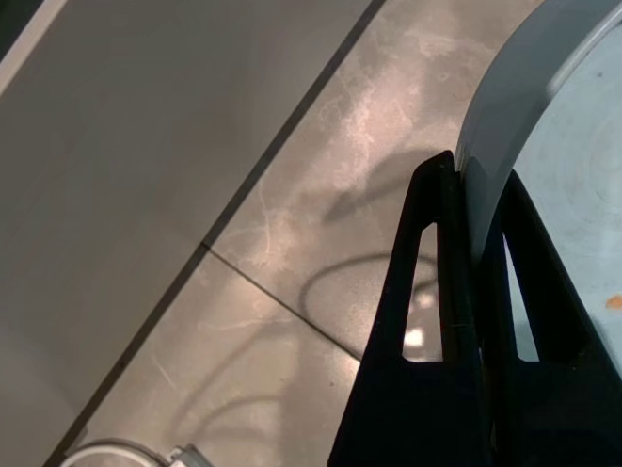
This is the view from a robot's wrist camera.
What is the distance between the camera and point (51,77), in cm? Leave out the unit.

26.0

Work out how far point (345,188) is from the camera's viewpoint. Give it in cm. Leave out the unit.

62.7

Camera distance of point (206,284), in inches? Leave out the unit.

25.9

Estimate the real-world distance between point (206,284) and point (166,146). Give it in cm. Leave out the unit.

29.5

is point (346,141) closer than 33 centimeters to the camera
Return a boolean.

false

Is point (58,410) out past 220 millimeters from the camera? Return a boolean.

true

